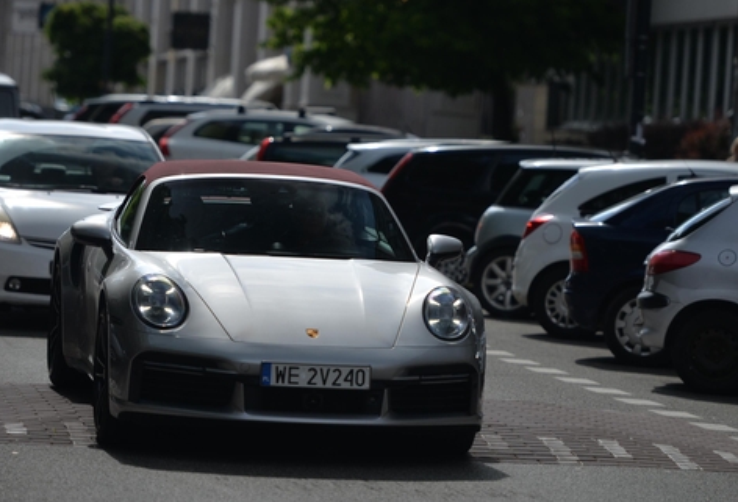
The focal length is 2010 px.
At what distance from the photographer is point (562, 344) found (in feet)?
57.2

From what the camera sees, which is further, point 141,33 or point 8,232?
point 141,33

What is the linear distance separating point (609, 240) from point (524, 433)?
555 centimetres

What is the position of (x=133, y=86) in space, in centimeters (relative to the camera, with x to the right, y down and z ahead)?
(-895, -624, 7642)

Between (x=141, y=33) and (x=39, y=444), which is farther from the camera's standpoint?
(x=141, y=33)

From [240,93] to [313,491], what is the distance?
61843 mm

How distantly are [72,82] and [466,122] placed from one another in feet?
89.3

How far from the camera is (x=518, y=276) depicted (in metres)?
18.1

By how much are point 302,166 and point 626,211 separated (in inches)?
223

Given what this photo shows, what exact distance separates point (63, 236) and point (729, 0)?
24947mm

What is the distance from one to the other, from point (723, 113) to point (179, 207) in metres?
25.9

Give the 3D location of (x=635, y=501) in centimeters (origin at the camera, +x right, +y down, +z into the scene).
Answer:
(115, 108, 866)

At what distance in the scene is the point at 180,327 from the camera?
9108mm

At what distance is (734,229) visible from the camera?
14202 mm

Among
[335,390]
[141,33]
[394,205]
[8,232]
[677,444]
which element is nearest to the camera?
[335,390]

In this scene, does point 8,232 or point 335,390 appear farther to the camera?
point 8,232

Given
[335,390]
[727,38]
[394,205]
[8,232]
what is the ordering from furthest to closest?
[727,38] → [394,205] → [8,232] → [335,390]

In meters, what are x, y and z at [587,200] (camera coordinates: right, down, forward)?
(1.92, -0.44, 17.78)

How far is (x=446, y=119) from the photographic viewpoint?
51663 mm

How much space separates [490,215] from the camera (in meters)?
19.9

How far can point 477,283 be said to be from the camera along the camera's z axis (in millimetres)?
19876

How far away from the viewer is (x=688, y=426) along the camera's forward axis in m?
11.9

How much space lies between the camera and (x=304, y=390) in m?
9.00
